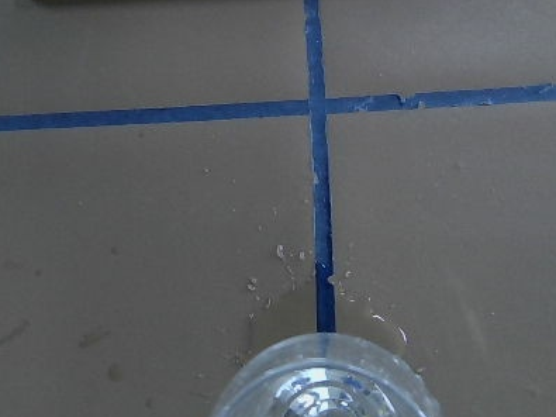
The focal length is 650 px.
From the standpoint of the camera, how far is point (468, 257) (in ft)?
1.190

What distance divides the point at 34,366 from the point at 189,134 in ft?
0.521

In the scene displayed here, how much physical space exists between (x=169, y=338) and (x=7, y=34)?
22.4cm

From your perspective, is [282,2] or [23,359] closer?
[23,359]

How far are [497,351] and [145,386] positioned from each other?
0.192 meters

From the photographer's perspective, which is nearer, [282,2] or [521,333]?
[521,333]

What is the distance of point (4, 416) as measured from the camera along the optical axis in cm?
36.8

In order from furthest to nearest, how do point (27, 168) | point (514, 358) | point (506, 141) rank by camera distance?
point (27, 168)
point (506, 141)
point (514, 358)

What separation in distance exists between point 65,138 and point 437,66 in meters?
0.230

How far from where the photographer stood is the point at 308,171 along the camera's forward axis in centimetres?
38.1

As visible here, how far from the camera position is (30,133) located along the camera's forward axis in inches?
15.84

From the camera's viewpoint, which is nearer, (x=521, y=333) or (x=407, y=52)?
(x=521, y=333)

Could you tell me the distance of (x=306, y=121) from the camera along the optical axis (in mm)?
387

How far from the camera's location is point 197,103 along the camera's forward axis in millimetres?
396

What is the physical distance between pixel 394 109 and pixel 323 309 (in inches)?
4.90

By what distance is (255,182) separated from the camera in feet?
1.254

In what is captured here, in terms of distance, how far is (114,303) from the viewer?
376 mm

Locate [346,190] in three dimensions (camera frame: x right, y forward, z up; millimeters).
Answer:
(40, 376, 10)

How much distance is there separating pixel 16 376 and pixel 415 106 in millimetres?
277

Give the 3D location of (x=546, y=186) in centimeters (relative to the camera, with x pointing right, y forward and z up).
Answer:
(15.2, 36.7, 1.2)

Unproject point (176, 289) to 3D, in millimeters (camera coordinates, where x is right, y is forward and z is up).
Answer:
(-58, 374, -46)

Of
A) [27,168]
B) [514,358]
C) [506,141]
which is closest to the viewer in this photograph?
[514,358]

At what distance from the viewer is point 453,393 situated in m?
0.349
